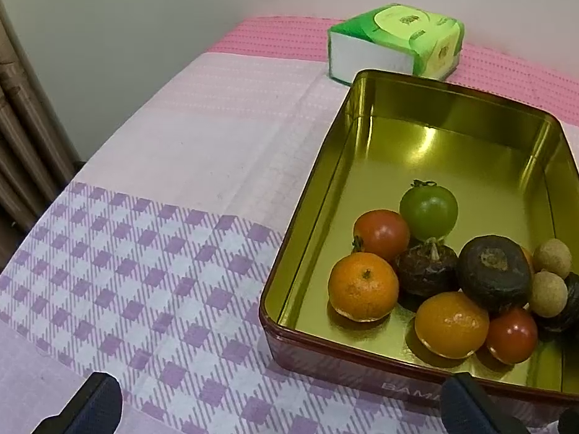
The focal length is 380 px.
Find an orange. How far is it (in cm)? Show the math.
Location: (363, 287)
Edge pixels: (328, 286), (398, 286)
Size in the image = 398 − 328 = 70 px
Real size ≈ 3.7 cm
Distance = focal length × real size / size in the image = 380 × 3.7 / 70 = 20.1 cm
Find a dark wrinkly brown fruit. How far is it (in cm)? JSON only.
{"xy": [425, 270], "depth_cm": 19.4}
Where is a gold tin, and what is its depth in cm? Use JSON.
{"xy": [398, 130], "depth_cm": 30.2}
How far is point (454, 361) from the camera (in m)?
0.191
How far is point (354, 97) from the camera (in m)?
0.271
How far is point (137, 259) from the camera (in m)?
0.252
